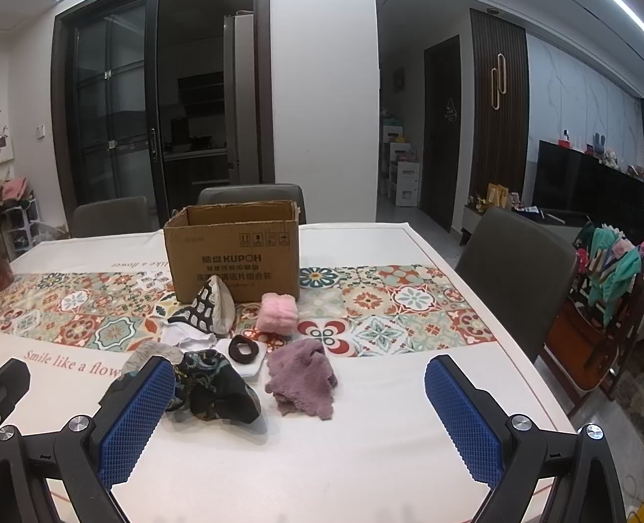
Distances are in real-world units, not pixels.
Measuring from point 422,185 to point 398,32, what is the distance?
2108mm

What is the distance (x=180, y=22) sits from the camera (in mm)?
2305

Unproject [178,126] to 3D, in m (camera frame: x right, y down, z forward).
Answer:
(-1.843, -1.791, 3.420)

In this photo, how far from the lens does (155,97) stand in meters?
1.476

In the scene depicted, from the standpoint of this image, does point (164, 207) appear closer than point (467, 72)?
Yes

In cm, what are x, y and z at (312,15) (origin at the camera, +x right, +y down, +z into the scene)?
(-2.3, -136.6, 128.8)

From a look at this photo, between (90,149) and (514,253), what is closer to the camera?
(514,253)

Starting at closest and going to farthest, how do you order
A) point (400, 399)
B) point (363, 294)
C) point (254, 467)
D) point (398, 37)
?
point (254, 467) → point (400, 399) → point (363, 294) → point (398, 37)

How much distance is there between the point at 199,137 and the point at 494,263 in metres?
3.844

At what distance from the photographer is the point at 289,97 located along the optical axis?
149.8cm

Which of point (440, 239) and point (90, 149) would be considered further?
point (440, 239)

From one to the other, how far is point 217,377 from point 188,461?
0.348 feet

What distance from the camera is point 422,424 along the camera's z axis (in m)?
0.314

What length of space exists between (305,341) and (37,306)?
0.643m

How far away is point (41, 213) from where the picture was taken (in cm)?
156.6

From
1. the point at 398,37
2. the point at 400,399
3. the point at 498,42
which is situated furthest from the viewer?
the point at 398,37

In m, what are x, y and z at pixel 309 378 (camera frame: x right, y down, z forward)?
(-0.014, 0.144, 0.359)

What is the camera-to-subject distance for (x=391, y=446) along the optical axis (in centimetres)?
28.9

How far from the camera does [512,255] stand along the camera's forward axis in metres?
0.631

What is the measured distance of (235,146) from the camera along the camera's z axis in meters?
1.815

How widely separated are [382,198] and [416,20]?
8.200ft

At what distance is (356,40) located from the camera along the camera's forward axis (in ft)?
4.495

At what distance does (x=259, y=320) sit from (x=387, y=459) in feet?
0.865
